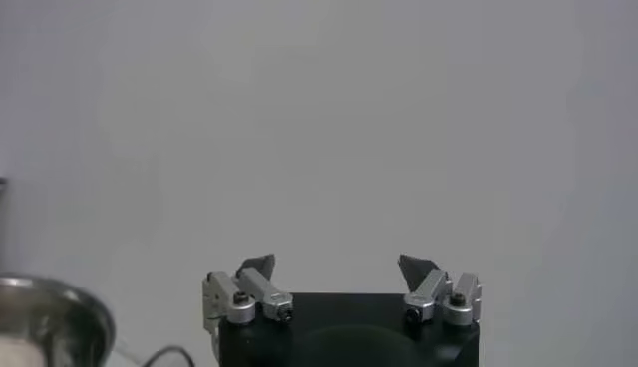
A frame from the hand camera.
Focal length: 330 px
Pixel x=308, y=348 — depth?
4.9 in

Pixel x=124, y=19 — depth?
25.0 in

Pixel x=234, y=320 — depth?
5.5 in

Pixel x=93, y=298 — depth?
13.3 in

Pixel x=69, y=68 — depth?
27.2 in

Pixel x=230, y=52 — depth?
20.8 in

